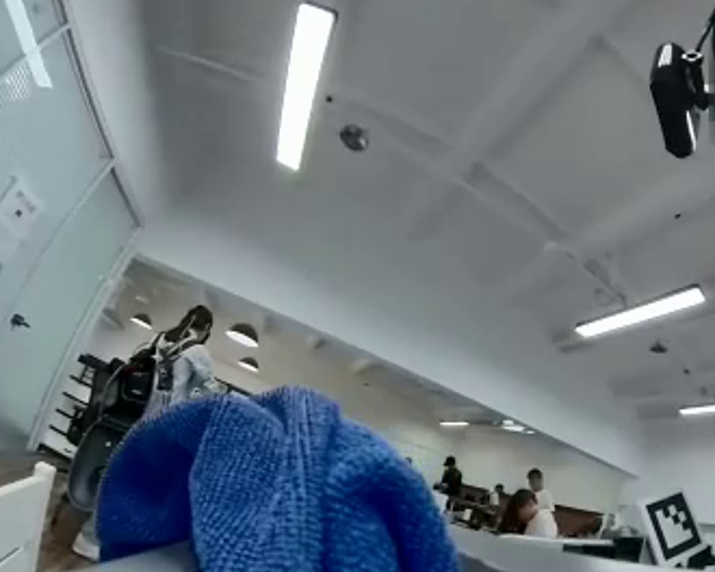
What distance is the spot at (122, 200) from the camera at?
8.1 ft
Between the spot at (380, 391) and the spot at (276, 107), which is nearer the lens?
the spot at (276, 107)
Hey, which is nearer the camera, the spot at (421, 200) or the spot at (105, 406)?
the spot at (105, 406)
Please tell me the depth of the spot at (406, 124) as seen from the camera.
9.4 ft
